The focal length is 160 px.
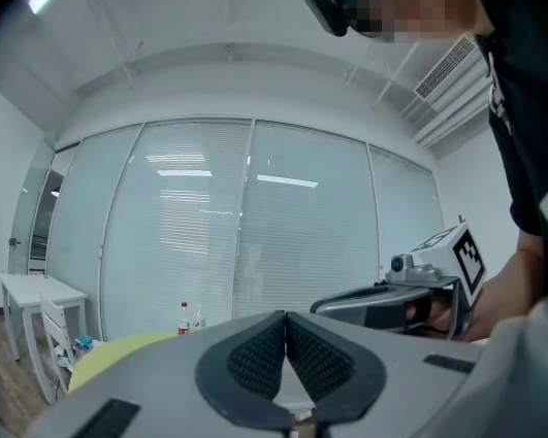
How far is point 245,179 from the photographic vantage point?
3.720 feet

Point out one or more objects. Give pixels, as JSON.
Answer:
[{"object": "yellow-green table", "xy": [119, 350]}]

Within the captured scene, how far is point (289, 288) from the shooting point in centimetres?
95.2

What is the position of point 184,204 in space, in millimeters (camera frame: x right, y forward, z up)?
(-649, 1056, 114)

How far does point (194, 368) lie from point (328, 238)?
1110 mm

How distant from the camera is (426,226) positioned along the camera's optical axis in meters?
1.20

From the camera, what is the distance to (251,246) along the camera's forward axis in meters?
1.01

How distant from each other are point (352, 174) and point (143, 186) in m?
1.72

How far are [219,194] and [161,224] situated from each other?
477 millimetres

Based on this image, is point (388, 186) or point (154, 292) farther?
point (388, 186)

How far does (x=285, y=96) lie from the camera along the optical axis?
1.41m

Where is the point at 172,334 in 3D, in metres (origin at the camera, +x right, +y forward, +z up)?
(-0.626, 0.704, -0.679)

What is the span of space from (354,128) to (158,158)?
1852 mm

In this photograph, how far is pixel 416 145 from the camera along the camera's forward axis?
1501 mm

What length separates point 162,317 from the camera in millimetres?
829

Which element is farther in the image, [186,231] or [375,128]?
[375,128]

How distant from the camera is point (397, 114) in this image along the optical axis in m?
1.62

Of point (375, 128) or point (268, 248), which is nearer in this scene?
point (268, 248)
